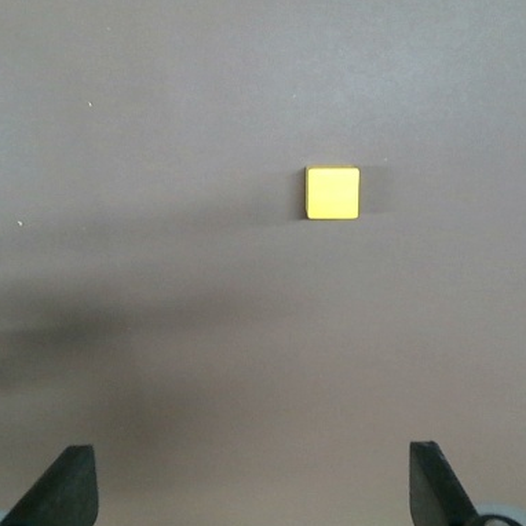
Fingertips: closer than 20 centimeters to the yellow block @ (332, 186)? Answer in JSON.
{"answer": false}
